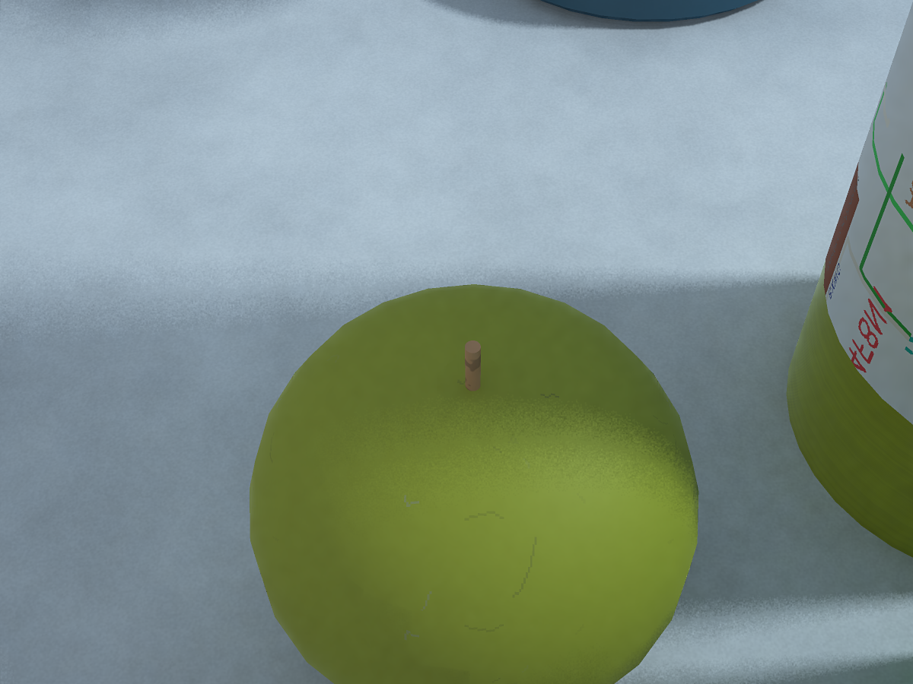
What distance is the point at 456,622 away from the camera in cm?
19.0

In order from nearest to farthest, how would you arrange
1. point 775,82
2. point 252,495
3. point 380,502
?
point 380,502
point 252,495
point 775,82

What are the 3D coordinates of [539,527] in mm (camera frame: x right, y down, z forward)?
(13, 29, 190)

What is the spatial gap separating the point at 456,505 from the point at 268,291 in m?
0.14

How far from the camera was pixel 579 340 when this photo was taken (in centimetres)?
21.1

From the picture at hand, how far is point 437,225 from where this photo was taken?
1.068 ft

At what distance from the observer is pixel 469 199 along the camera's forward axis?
331 mm

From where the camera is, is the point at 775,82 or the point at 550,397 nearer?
the point at 550,397

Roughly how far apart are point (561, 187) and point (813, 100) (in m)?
0.08

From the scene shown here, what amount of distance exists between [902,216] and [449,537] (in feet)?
0.33

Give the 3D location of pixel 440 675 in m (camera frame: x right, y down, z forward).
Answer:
(-0.003, 0.053, 0.195)

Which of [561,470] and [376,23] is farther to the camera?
[376,23]

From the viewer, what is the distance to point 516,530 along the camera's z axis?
7.44 inches

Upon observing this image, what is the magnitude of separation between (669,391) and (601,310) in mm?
29

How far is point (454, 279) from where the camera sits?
1.029 ft

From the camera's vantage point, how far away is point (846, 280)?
0.24 metres

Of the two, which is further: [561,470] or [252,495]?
[252,495]

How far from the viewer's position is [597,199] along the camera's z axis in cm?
33.1

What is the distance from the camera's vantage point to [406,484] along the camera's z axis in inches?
7.53

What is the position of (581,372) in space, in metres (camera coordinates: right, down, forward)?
(0.021, 0.005, 0.204)

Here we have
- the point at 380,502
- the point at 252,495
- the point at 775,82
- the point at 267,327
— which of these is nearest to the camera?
the point at 380,502

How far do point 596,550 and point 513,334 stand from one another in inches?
1.54

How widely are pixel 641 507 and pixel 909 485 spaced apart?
0.263ft
